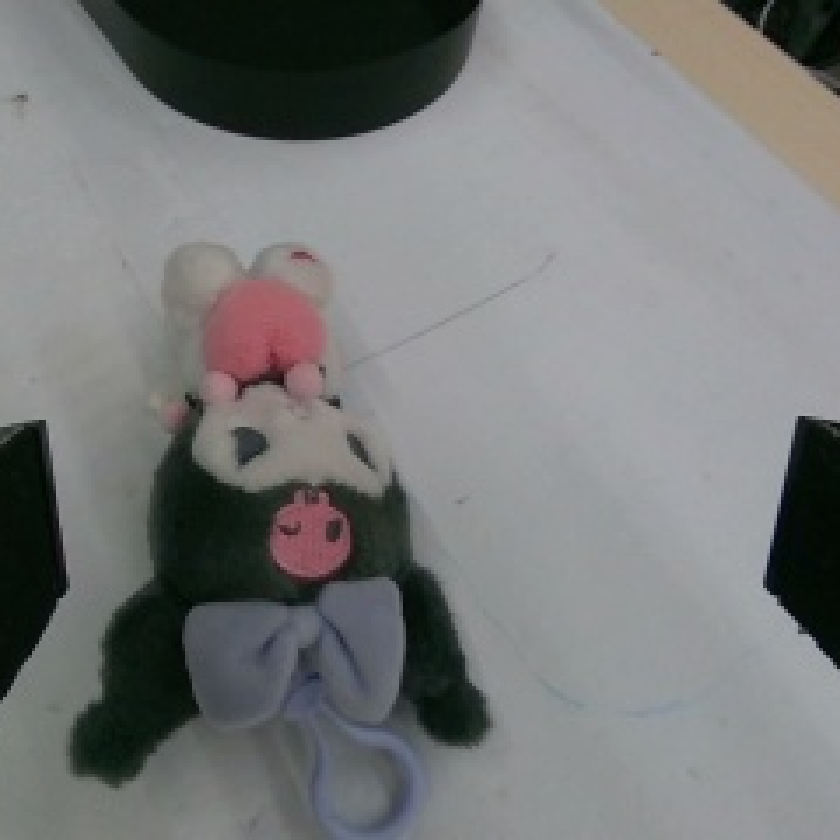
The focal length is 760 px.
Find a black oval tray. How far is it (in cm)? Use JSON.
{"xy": [334, 89], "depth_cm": 26.8}
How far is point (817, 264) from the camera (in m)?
0.27
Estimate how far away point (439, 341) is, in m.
0.25
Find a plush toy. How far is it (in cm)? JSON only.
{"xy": [246, 334], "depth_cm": 18.1}
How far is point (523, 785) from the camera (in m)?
0.18
